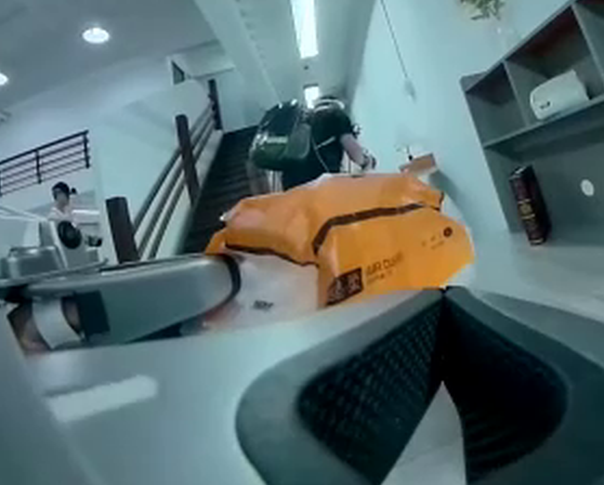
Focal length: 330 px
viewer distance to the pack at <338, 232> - 15.2 centimeters
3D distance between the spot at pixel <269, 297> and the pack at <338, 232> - 4.9 centimeters
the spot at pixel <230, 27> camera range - 257.9 centimeters
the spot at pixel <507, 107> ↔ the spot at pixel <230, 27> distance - 256.7 centimeters
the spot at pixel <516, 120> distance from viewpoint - 88.0 centimeters
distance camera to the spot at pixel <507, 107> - 89.7 centimeters
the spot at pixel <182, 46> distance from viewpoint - 401.1 centimeters
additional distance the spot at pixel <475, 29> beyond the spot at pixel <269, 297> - 74.4 centimeters
